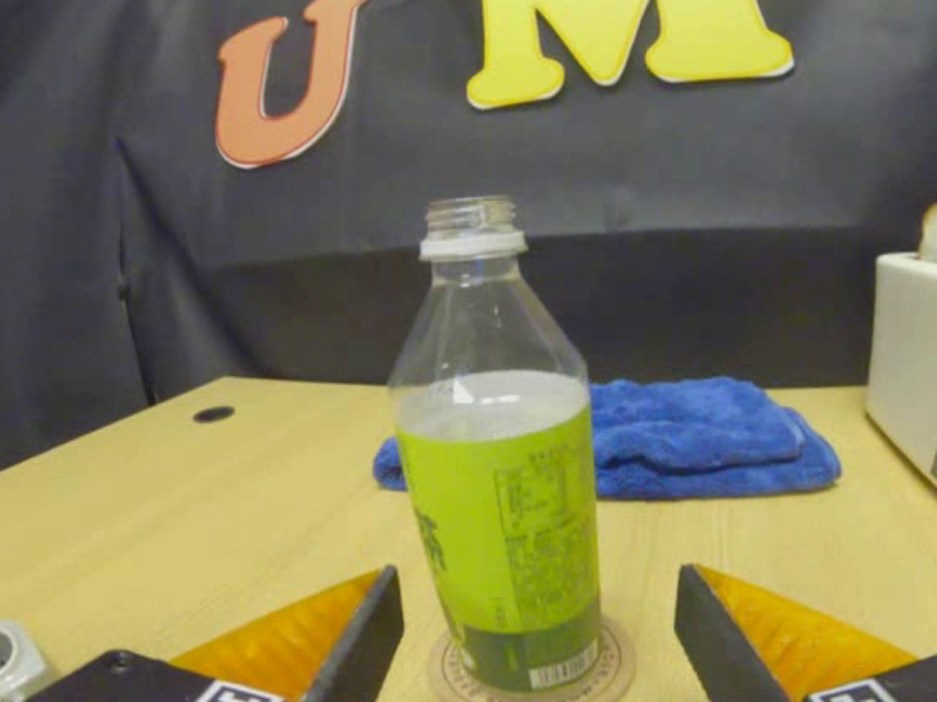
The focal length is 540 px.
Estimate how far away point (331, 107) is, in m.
0.65
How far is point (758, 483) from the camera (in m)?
0.34
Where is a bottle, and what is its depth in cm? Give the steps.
Location: (488, 383)
Endpoints: (401, 454), (589, 437)
Size in pixels = sqrt((589 - 401)^2 + (454 - 437)^2) = 189 px
True size: about 5.5 cm
Depth = focal length * true size / size in pixels = 540 * 5.5 / 189 = 15.7 cm
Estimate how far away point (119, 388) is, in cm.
86.1
